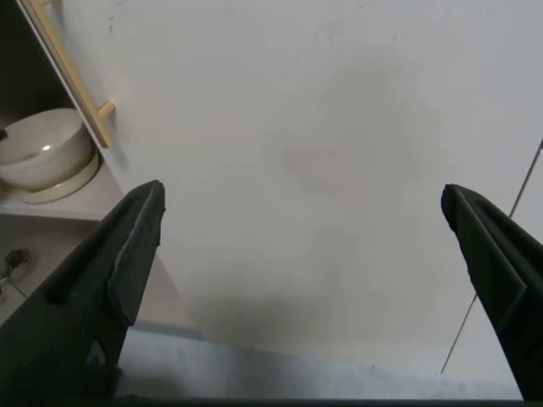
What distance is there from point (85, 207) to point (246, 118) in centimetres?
32.3

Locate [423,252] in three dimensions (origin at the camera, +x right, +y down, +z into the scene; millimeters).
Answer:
(162, 52, 395)

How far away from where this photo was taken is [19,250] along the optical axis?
73.4 centimetres

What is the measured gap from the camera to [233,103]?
1.004ft

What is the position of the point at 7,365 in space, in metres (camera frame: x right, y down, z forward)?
(-0.043, 0.026, 0.061)

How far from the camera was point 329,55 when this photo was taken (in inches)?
10.36

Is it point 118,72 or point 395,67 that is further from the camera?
point 118,72

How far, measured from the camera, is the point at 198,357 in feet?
2.549

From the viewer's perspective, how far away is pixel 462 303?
448 mm

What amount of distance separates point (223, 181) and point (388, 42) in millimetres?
197

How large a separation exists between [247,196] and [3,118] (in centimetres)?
58.2

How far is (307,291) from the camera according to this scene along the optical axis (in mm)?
489

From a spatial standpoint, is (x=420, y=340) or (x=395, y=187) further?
(x=420, y=340)

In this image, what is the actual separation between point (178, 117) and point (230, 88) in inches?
2.32

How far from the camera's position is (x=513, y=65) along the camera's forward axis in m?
0.247

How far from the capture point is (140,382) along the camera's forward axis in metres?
0.769

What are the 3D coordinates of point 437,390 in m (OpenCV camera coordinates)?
(0.297, 0.337, 0.663)

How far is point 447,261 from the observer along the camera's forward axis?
399 mm

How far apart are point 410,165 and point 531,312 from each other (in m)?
0.254

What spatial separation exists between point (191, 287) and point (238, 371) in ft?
0.978

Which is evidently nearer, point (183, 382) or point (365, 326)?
point (365, 326)

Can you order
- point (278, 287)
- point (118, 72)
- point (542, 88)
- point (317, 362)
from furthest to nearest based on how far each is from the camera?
point (317, 362) > point (278, 287) > point (118, 72) > point (542, 88)

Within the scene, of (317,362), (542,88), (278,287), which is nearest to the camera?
(542,88)
